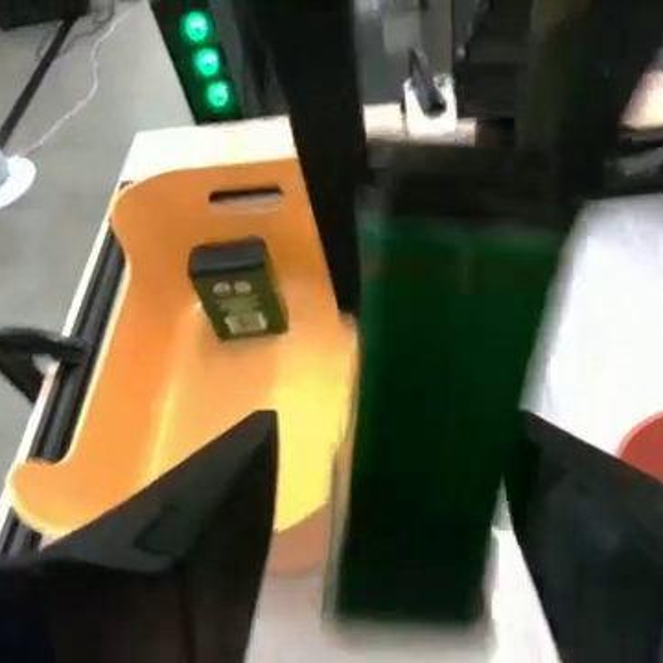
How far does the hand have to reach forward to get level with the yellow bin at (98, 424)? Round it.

Roughly 26 cm ahead of the tips.

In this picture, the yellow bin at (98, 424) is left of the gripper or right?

Easy: left.

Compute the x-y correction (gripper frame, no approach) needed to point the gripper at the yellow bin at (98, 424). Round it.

Move the gripper 17 cm left and 14 cm down.

